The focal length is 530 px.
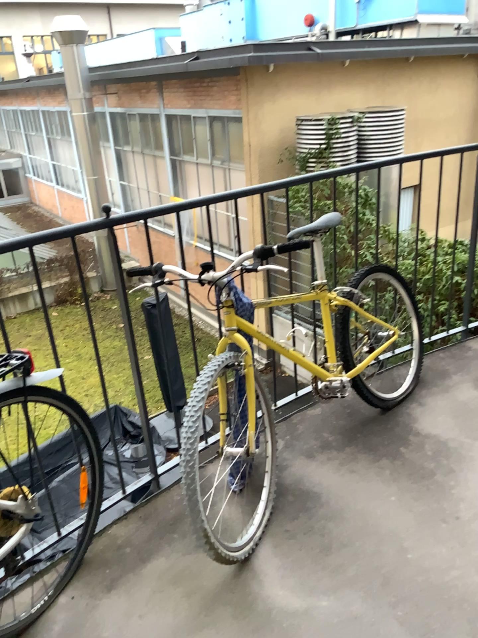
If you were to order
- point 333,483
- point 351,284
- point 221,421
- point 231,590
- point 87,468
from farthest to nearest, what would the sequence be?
1. point 351,284
2. point 333,483
3. point 221,421
4. point 87,468
5. point 231,590

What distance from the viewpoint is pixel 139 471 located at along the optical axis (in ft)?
6.26

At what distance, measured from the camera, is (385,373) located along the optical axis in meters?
2.47

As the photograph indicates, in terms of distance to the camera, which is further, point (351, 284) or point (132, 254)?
point (351, 284)

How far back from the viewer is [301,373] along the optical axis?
2.29 m

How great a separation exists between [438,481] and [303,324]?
31.2 inches

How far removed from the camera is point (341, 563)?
1.61 meters

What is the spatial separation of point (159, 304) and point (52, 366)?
1.28 ft

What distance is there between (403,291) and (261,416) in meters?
1.02

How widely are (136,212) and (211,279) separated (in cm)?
31

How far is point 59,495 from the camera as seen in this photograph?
1.51 metres

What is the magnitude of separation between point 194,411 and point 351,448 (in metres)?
0.90

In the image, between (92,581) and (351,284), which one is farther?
(351,284)

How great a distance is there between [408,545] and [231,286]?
0.98 m

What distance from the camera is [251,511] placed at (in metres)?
1.71

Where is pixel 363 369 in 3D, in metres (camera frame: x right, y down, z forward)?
(0.50, 0.23, 2.12)

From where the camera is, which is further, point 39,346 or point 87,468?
point 39,346

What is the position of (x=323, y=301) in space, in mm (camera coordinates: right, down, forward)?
(339, -41, 2090)

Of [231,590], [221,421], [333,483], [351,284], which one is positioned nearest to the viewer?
[231,590]

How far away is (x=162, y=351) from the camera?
1.77 metres

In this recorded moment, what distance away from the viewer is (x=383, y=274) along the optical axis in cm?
241

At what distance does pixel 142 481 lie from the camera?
189 centimetres

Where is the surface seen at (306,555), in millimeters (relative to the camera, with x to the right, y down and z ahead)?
(212, 755, 1638)
